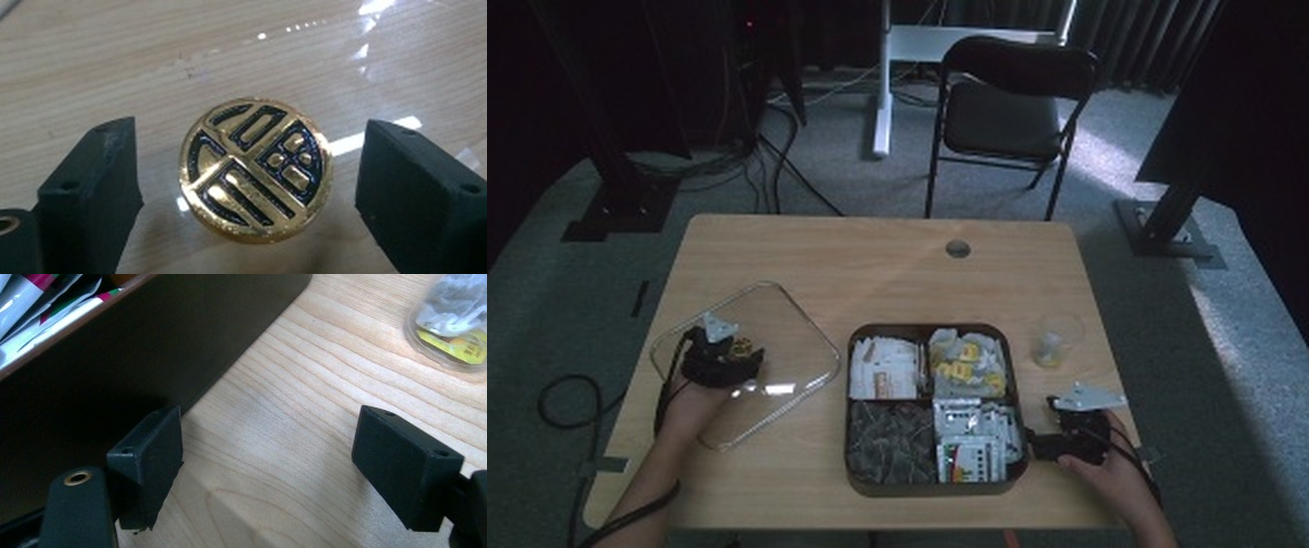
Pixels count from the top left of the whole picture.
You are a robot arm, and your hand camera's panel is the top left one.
Side to side, the width of the knob at pixel (252, 169) is about 3.2 centimetres.
Measured from the camera, the knob at pixel (252, 169) is 8.6 centimetres away.
